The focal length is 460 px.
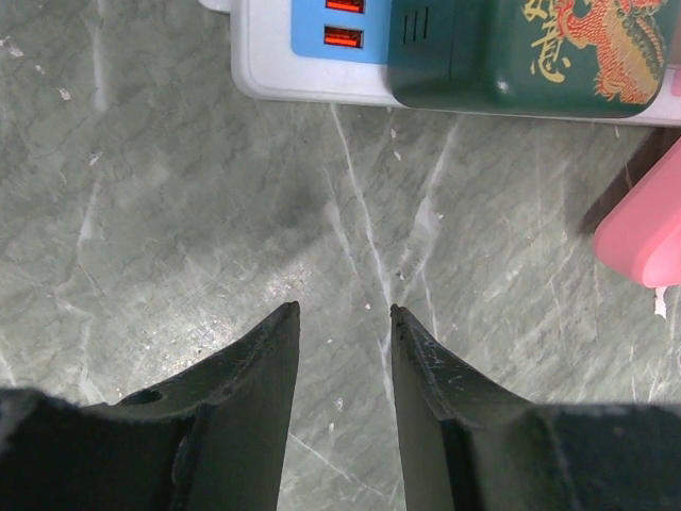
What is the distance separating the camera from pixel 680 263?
0.644 ft

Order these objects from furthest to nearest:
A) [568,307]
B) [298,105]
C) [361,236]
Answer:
[568,307] → [361,236] → [298,105]

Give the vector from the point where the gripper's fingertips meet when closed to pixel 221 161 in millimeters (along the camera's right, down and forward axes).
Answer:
(-45, -53, 21)

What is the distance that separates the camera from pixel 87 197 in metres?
0.16

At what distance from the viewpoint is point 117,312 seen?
0.17m

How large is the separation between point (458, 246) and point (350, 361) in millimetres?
74

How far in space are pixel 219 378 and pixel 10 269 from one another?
4.54 inches

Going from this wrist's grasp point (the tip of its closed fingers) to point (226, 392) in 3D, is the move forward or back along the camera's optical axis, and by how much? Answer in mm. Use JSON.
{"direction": "back", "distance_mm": 71}

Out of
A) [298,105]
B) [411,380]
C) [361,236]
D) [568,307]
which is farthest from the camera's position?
[568,307]

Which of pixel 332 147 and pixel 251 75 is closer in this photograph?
pixel 251 75

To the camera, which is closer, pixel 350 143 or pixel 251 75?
pixel 251 75

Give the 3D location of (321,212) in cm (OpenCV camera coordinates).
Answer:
(-0.7, -1.8, 18.8)

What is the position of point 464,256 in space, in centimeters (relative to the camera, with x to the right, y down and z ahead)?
(6.0, 0.0, 21.7)

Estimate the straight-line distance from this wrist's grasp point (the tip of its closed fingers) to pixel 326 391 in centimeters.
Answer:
7.8

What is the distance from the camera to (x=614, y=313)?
0.27 m

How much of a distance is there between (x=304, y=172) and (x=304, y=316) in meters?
0.06

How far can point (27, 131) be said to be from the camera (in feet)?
0.49

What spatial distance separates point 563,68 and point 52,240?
6.45 inches

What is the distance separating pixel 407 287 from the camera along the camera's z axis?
8.34 inches

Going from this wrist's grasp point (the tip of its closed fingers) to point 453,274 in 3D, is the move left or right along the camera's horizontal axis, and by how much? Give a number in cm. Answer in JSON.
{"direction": "right", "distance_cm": 5.3}

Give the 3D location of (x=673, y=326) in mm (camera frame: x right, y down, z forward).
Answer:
(219, 46, 288)

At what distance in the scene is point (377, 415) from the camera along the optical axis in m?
0.23

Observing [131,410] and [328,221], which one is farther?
[328,221]

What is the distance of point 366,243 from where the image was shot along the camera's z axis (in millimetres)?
198

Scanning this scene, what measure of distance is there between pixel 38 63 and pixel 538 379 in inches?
10.66

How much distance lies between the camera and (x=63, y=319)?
0.552ft

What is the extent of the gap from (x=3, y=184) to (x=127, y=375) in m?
0.08
